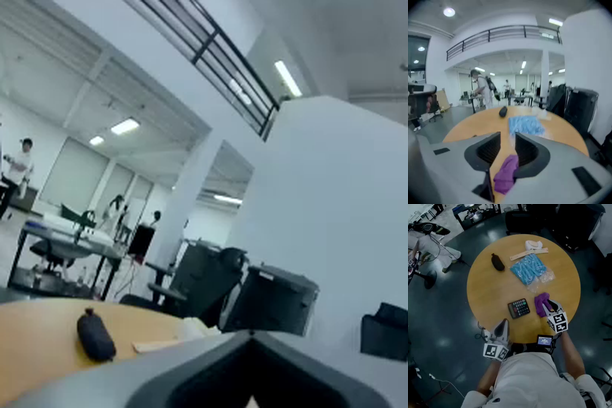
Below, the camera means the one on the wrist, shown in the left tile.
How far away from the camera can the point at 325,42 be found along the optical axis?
3860mm

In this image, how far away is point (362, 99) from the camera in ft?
15.551

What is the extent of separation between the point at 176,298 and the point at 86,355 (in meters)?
0.787

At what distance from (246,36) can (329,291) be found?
378.4 cm

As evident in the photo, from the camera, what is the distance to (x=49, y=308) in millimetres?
548

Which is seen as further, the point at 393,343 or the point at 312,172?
the point at 312,172

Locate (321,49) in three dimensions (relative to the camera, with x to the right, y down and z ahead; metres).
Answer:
(2.309, -3.363, 3.839)

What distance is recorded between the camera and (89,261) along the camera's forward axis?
280.2cm

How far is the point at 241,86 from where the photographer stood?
304.7 cm

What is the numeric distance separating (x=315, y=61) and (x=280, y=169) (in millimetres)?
2920

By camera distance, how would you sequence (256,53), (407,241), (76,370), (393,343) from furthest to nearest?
1. (256,53)
2. (407,241)
3. (393,343)
4. (76,370)

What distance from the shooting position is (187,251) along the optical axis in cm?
230.2

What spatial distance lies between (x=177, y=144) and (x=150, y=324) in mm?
3738

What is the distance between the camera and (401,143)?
5.918ft

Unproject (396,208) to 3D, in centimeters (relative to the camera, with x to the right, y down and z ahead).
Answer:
(181.3, 1.1, 163.5)

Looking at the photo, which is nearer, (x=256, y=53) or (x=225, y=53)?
(x=225, y=53)

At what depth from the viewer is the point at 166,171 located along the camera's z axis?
5487 millimetres

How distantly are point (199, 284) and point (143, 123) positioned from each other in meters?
3.197

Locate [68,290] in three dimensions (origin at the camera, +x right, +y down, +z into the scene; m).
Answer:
(-1.441, 0.860, 2.153)

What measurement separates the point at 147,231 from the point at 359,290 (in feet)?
8.887

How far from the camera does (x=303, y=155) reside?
268.1cm

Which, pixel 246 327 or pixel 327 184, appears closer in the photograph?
pixel 246 327

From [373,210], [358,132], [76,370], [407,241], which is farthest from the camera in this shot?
[358,132]
